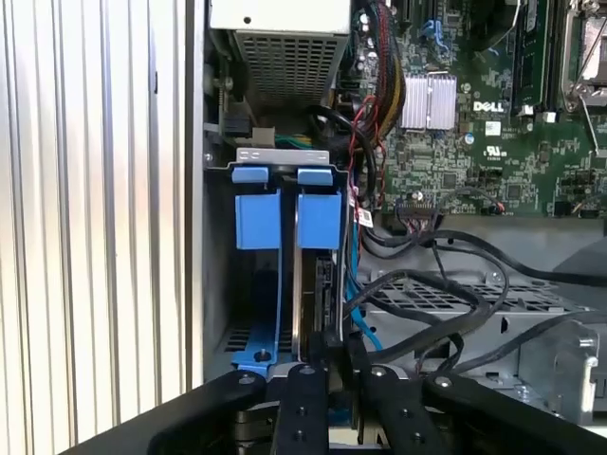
### How far is point (x=49, y=335) from where the picture was taken? Tell me briefly.
Depth: 325 mm.

### How far is the disk located at (x=318, y=288) from where the picture was taken? Tell me briefly.
Depth: 189 mm.

### How far is the power-supply box located at (x=285, y=56) from where the picture was taken? Tell me briefly.
Depth: 191 mm.

### How far is the motherboard located at (x=475, y=142) from where the picture was taken? Tell me briefly.
Depth: 319 mm.

### How far is point (x=371, y=415) from where the picture was taken? Tell me briefly.
Depth: 95 mm.

